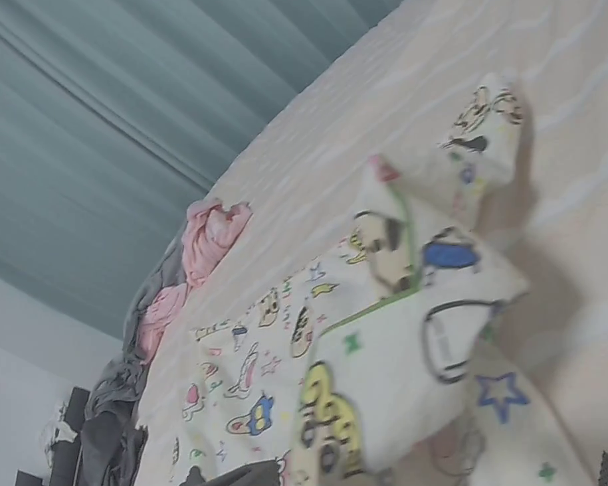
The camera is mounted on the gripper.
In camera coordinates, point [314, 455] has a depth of 100mm.
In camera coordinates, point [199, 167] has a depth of 1718mm.
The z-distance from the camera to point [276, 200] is 613mm.
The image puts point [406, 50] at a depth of 482mm.
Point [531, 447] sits 103mm from the camera.
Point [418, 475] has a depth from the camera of 123mm.
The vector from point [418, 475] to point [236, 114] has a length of 1604mm.
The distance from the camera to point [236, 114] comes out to 1544mm.
